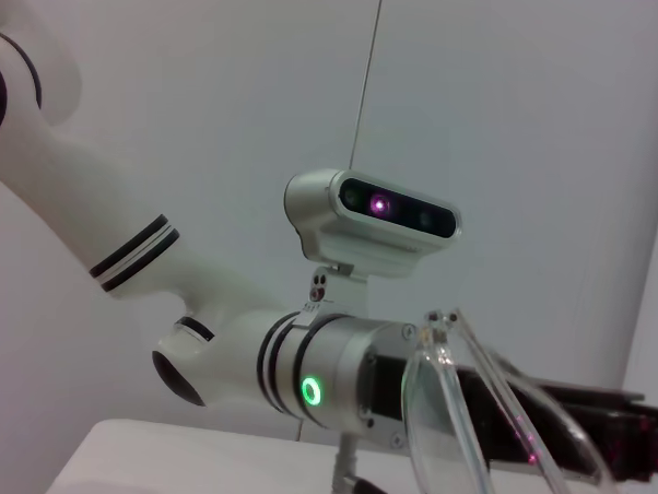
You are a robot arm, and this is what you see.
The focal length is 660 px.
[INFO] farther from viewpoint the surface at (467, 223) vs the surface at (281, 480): the surface at (467, 223)
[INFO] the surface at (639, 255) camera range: 79.7 cm
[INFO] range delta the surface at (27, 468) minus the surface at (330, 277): 40.9 cm
